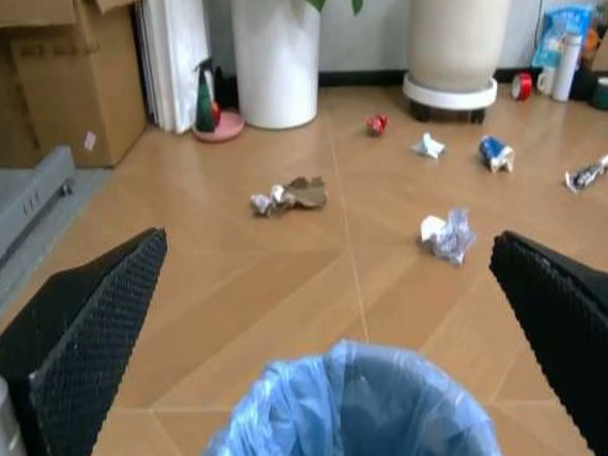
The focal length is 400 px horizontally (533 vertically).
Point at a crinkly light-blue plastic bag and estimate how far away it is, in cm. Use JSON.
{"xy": [355, 422], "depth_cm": 43.8}
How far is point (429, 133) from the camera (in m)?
1.540
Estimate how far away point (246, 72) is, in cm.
155.3
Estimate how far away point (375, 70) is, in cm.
203.0
